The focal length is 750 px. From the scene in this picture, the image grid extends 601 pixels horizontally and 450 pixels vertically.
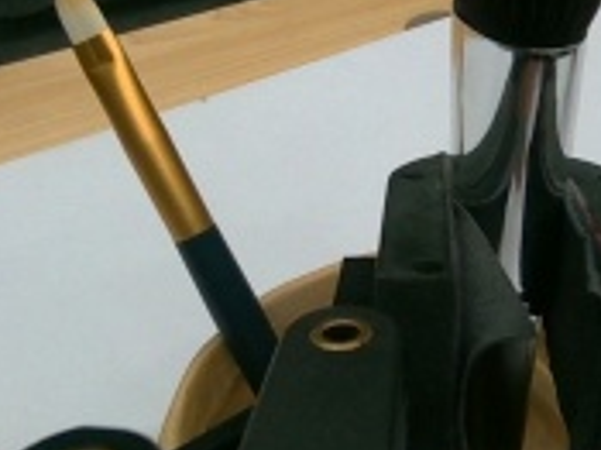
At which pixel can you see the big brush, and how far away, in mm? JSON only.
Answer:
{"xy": [516, 32], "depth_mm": 78}

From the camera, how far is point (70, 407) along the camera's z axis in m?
0.219

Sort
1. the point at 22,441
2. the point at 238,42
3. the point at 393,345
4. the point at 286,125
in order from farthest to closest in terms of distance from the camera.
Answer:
the point at 238,42 → the point at 286,125 → the point at 22,441 → the point at 393,345

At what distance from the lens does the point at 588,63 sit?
333mm

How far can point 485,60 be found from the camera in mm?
82

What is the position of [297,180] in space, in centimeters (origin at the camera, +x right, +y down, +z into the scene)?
(0.0, -1.7, 28.1)

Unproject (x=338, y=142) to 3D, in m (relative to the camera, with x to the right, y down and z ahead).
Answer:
(0.016, -0.033, 0.295)

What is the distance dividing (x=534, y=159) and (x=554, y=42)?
1.6cm

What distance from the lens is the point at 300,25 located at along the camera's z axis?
15.58 inches

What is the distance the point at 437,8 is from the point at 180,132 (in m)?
0.180

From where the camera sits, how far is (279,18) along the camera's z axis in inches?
15.83

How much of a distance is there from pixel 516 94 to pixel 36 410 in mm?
177

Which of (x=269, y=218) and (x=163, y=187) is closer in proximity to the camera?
(x=163, y=187)

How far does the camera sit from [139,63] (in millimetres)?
372

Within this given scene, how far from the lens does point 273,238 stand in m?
0.261

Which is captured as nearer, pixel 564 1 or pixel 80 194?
pixel 564 1

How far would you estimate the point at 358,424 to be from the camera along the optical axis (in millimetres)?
61
